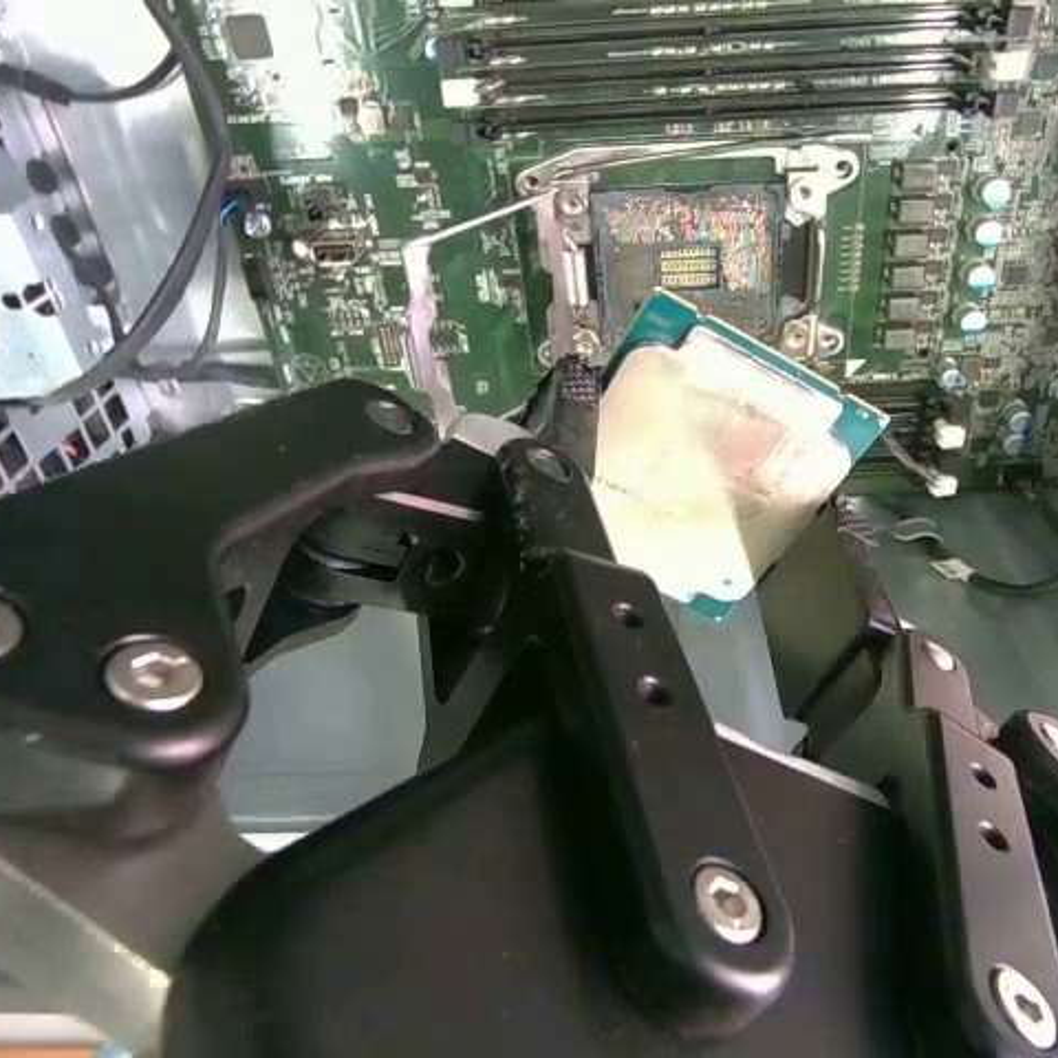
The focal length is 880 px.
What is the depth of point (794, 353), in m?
0.29
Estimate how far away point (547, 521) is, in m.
0.10
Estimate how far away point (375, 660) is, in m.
0.27
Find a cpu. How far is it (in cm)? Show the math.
Pixel: (717, 459)
Endpoints: (601, 402), (808, 523)
Span in the image = sqrt((808 - 601)^2 + (523 - 402)^2) = 240 px
True span: about 4.2 cm
Distance = focal length * true span / span in the image = 880 * 4.2 / 240 = 15.4 cm
